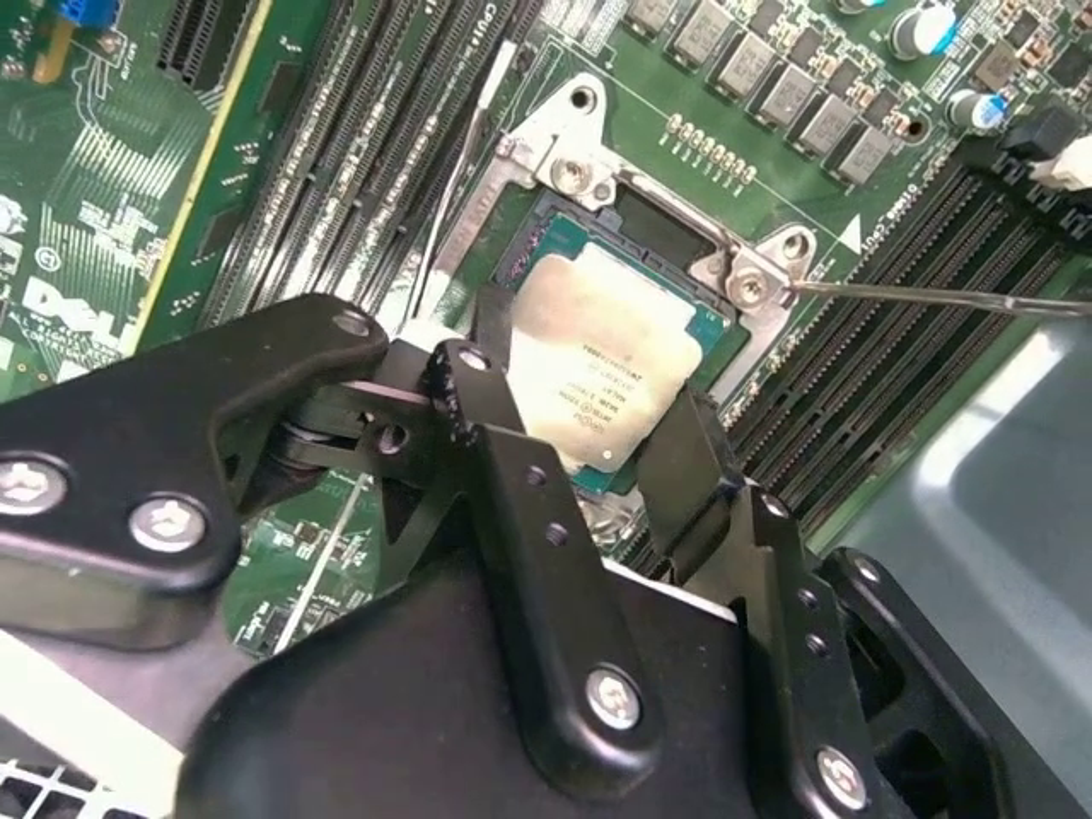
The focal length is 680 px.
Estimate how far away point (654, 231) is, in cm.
14.7
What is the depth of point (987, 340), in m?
0.161
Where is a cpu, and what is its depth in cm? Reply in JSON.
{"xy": [601, 350], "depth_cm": 14.9}
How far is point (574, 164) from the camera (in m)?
0.136
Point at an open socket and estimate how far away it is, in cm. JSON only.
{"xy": [676, 231], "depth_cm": 14.7}
